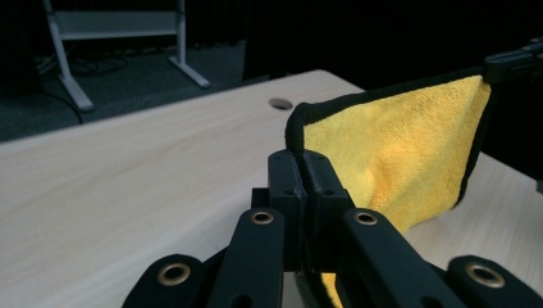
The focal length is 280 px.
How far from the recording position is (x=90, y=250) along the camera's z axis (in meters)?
0.257

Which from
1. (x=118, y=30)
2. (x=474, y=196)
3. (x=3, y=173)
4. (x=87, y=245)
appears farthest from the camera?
(x=118, y=30)

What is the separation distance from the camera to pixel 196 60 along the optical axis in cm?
239.6

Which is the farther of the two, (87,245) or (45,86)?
(45,86)

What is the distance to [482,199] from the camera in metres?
0.428

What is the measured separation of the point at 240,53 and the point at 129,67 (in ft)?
3.488

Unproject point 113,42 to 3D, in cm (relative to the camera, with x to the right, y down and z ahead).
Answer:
(-123.0, -86.3, 214.3)

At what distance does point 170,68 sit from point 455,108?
7.266 ft

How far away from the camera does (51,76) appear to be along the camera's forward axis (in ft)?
5.784

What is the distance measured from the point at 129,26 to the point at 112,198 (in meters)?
1.931

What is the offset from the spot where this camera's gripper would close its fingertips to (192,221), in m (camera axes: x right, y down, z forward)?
(-0.096, 0.066, 0.189)

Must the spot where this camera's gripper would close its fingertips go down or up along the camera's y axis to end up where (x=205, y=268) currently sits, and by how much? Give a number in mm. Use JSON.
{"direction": "down", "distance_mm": 17}

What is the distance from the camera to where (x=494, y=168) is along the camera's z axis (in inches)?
19.95

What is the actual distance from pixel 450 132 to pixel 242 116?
31.4cm

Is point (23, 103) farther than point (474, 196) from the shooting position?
Yes

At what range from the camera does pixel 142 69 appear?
6.733 feet

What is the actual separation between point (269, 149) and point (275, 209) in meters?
0.346

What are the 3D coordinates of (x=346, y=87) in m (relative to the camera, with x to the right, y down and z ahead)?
(0.180, -0.159, 0.668)

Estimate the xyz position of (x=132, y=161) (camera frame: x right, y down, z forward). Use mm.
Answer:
(-179, 9, 356)

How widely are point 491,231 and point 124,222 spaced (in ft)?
1.516

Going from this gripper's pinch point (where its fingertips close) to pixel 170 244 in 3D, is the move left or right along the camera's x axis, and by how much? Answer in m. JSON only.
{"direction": "left", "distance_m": 0.110}

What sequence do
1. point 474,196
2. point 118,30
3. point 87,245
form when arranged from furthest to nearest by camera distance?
point 118,30
point 474,196
point 87,245

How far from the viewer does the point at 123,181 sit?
1.072 feet

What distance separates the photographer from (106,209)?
11.55 inches

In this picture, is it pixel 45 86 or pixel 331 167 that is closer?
pixel 331 167

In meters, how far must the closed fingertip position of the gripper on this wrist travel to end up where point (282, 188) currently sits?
0.030

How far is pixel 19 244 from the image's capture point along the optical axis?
250 millimetres
